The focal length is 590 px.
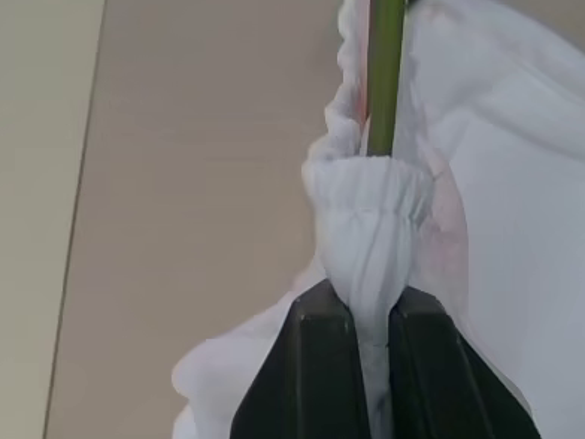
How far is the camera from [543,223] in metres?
0.277

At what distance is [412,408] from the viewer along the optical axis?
6.3 centimetres

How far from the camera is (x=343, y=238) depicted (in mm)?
85

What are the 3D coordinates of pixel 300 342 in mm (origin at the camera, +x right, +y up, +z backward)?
(1, -15, -71)

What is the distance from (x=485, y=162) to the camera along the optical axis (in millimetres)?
299

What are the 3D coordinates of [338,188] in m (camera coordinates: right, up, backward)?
(0.007, 0.004, -0.088)

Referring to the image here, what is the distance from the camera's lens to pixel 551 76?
30.7cm

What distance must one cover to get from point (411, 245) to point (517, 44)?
27.3 cm

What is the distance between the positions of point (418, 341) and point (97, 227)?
302 mm

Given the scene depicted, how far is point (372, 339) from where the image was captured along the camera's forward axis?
0.079 metres

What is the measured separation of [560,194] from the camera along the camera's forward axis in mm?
283

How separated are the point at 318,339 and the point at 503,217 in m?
0.234

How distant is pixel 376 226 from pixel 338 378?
0.026 meters

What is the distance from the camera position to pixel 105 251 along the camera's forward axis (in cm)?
33.2

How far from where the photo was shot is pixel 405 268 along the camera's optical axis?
8.3 cm

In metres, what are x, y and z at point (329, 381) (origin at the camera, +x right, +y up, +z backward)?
(0.004, -0.018, -0.065)

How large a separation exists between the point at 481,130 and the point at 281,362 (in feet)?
0.871
